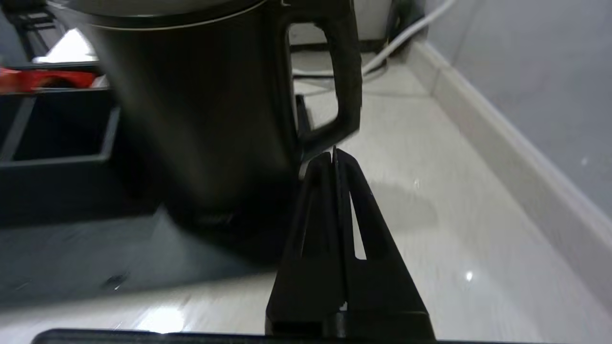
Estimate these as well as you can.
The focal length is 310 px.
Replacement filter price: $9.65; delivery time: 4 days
So how far away from us is the surface at (499, 85) in this picture?

33.3 cm.

depth from camera for the kettle near (201, 110)

18.6 cm.

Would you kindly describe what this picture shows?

A robot gripper's dark fingers point towards a large dark container with a handle, which stands on a pale, shiny surface beside a black tray with compartments and a white cable.

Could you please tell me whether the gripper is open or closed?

It looks closed.

Which of these two is further from the camera: the surface at (198, 97), the surface at (245, 181)?

The surface at (245, 181).

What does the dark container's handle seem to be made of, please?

Dark plastic, it seems.

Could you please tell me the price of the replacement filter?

The replacement filter costs $9.65.

